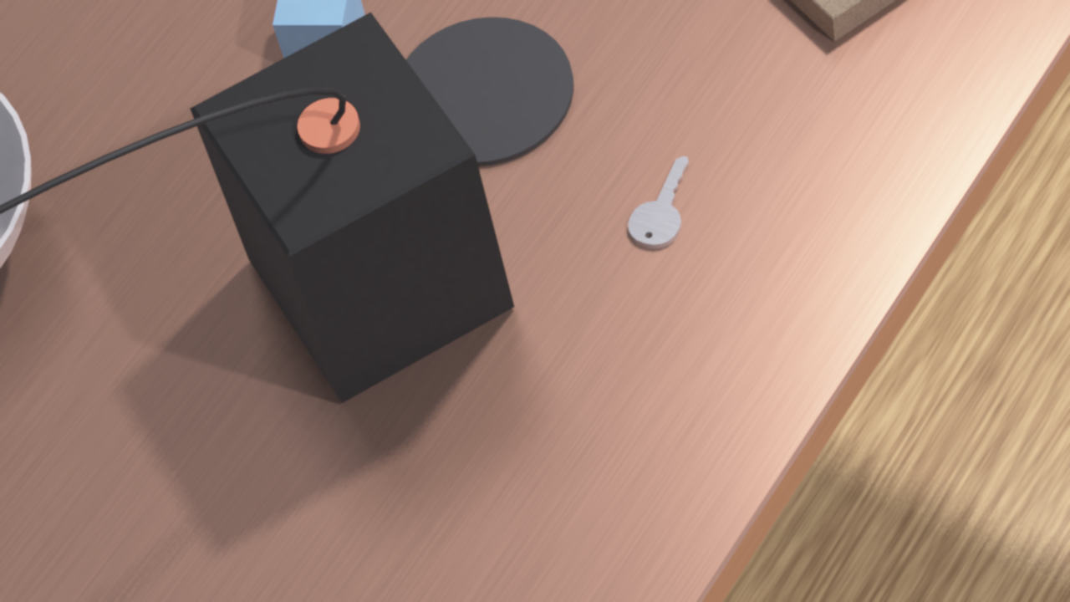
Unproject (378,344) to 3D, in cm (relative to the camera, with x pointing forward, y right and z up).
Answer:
(146.2, -7.9, -2.2)

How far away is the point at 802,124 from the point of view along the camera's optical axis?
60.77 inches

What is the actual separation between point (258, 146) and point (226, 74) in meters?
0.217

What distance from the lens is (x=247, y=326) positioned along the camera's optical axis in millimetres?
1521

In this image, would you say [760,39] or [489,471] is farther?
[760,39]

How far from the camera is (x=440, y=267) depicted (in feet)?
4.733

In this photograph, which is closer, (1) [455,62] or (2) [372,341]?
(2) [372,341]

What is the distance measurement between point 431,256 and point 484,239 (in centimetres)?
3.0

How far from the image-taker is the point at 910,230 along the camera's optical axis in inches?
58.94

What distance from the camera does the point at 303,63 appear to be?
143.3 centimetres

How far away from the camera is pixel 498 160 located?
5.099 ft

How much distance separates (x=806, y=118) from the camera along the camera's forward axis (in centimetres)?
154.6

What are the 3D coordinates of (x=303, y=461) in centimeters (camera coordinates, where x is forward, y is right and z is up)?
(147.0, -11.8, -8.2)

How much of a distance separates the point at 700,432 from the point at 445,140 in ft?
0.651

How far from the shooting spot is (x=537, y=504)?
1438mm

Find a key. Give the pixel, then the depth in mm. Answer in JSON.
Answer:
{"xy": [659, 213], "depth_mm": 1520}

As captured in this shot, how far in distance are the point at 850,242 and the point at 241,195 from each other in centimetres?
31.9
